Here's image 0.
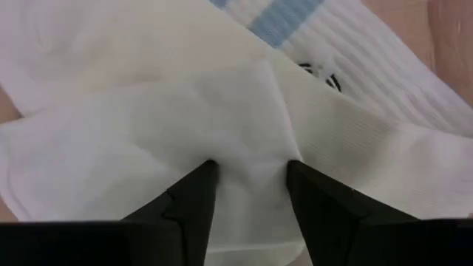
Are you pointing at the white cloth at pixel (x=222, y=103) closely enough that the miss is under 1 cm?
nope

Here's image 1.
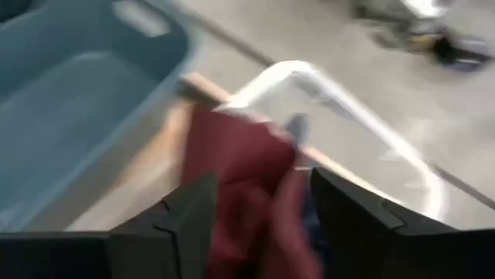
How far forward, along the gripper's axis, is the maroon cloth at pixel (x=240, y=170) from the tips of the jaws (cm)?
3.6

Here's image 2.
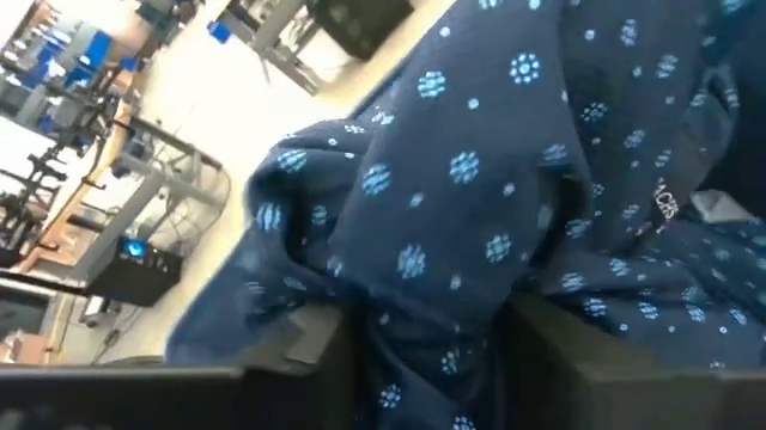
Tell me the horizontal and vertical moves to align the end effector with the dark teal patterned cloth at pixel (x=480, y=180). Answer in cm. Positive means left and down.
(-1.0, -3.5)

